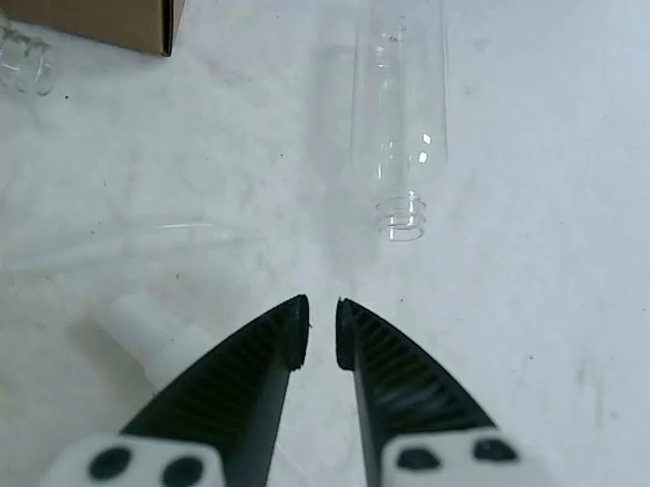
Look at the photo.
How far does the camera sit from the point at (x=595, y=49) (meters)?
Close to 0.320 meters.

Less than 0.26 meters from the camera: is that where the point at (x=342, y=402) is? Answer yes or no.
Yes.

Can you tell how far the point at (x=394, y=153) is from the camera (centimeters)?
23.2 centimeters.

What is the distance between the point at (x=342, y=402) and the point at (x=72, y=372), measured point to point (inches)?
~3.9 inches

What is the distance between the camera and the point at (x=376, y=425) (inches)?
The camera is 3.3 inches from the point at (x=376, y=425).

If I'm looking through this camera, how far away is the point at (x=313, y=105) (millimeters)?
I'd estimate 225 millimeters.

